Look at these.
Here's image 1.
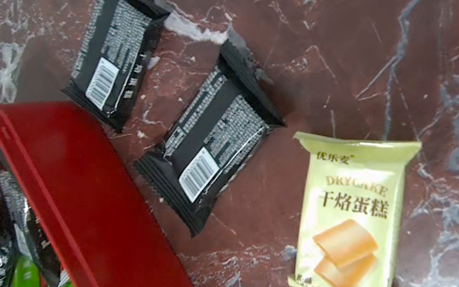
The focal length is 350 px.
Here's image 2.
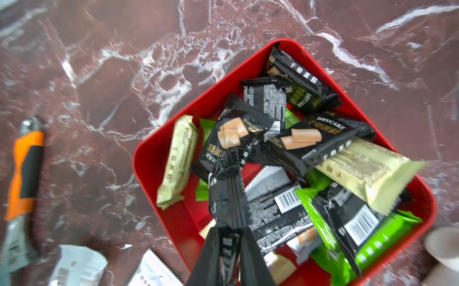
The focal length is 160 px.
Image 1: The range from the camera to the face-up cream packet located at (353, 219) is 15.6 centimetres.
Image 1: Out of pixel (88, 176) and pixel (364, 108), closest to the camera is pixel (364, 108).
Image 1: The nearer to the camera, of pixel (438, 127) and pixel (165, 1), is pixel (438, 127).
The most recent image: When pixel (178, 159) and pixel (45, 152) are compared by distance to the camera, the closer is pixel (178, 159).
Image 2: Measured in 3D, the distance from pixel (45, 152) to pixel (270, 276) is 30.7 centimetres.
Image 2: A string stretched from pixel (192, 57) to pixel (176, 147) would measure 13.4 centimetres.
